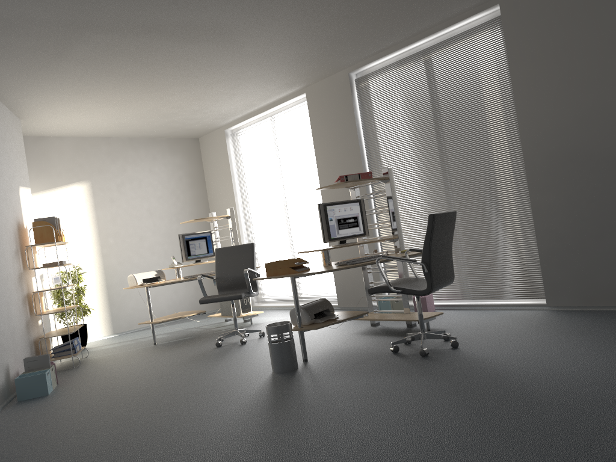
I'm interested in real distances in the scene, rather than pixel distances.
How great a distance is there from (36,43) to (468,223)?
4406mm

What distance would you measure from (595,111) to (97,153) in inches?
260

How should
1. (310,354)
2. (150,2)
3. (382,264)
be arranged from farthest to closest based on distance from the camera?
1. (382,264)
2. (310,354)
3. (150,2)

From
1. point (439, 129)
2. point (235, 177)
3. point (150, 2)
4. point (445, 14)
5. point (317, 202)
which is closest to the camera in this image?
point (150, 2)

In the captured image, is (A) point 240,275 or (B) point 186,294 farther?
(B) point 186,294

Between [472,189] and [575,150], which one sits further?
[472,189]

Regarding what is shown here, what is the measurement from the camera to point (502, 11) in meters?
5.04

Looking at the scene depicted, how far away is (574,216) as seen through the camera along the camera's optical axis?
15.6 ft

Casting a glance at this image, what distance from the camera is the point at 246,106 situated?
24.9ft

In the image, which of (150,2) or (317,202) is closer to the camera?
(150,2)

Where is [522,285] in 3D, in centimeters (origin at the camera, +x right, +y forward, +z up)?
(211, 525, -54)

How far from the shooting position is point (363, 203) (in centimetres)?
523

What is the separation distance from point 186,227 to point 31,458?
5.99 meters

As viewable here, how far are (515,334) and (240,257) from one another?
10.2ft

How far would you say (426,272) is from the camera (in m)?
3.95

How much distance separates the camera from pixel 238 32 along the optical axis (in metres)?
4.94

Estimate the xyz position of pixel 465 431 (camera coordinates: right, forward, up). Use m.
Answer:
(0.74, 2.51, -0.94)

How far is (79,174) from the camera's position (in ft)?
25.7

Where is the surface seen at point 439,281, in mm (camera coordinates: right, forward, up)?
(997, 4045, -385)

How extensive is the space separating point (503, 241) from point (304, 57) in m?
2.91

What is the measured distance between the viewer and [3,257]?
510 cm

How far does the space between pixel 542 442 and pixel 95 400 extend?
3.30 metres

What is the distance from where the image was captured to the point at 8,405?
4483 millimetres
